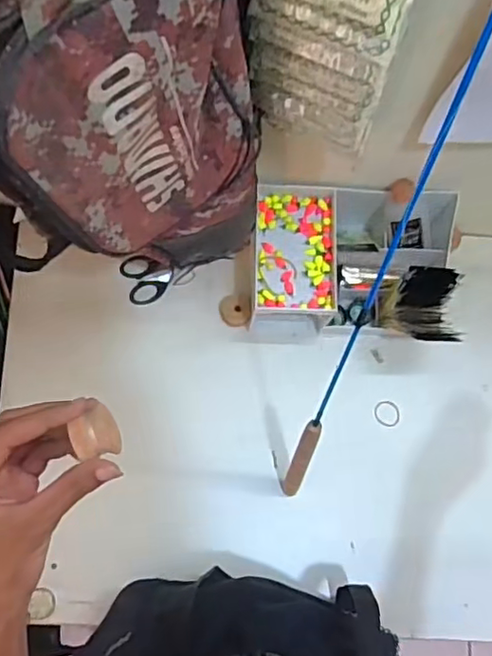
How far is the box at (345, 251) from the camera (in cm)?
70.8
